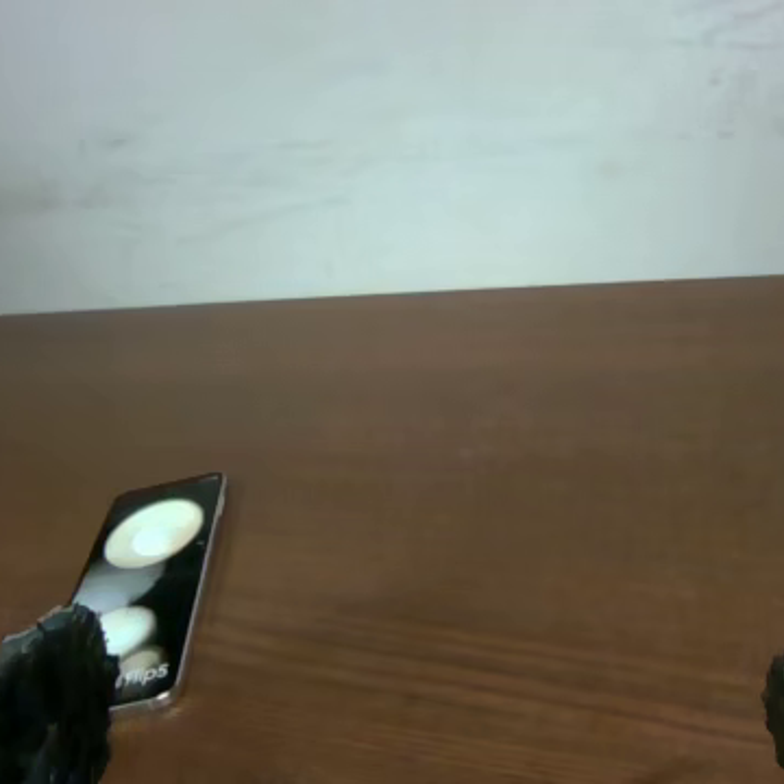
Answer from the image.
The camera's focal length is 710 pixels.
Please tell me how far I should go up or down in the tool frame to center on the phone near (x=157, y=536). Down 16.7cm.
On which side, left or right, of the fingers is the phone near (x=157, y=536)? Left.
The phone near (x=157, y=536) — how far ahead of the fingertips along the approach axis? 25.1cm.
